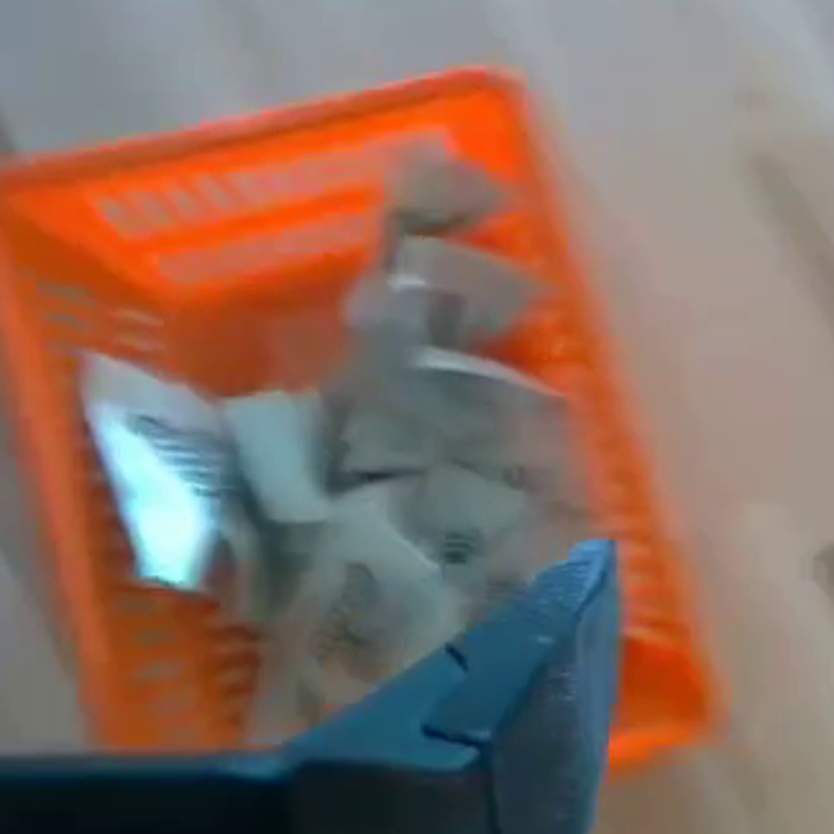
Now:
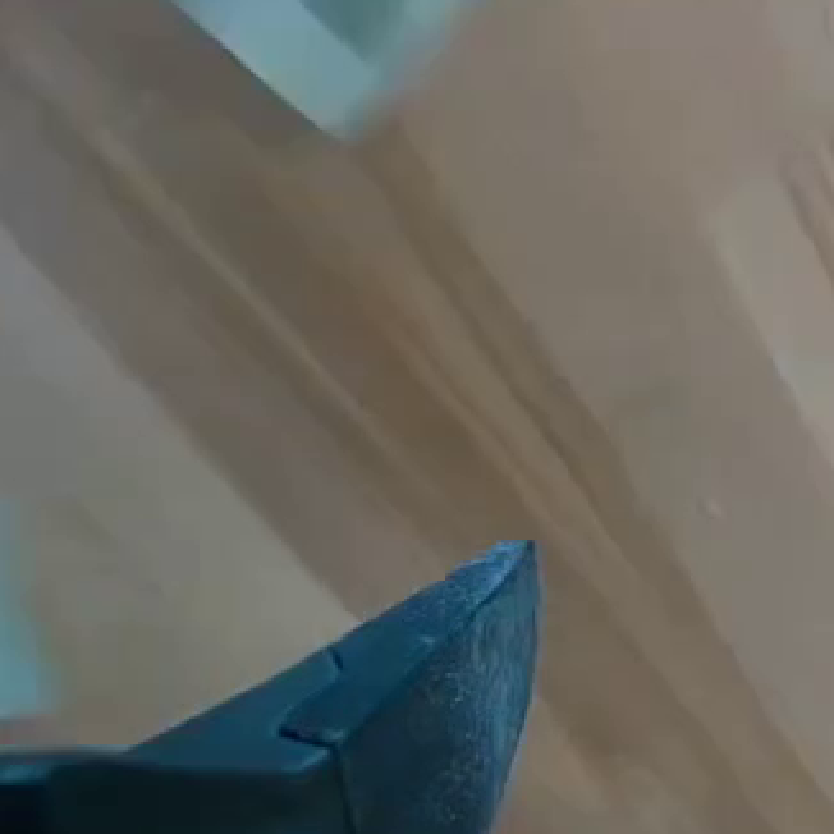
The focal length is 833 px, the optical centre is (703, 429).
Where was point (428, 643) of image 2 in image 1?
on the gripper
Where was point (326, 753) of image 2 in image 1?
on the gripper
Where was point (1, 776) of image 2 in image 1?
on the gripper
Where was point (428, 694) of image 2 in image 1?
on the gripper
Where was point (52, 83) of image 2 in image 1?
out of view
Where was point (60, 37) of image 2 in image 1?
out of view
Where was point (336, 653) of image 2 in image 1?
on the gripper
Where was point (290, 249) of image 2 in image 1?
out of view
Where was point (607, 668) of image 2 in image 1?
out of view
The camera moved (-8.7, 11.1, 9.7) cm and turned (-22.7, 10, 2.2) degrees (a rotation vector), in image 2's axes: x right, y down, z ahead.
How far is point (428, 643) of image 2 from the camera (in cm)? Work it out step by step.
Same point in image 1: it moves with the camera, so can't triangulate
Depth by eye ≈ 7.5 cm
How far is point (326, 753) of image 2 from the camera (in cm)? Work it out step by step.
Same point in image 1: it moves with the camera, so can't triangulate
Depth by eye ≈ 5.8 cm
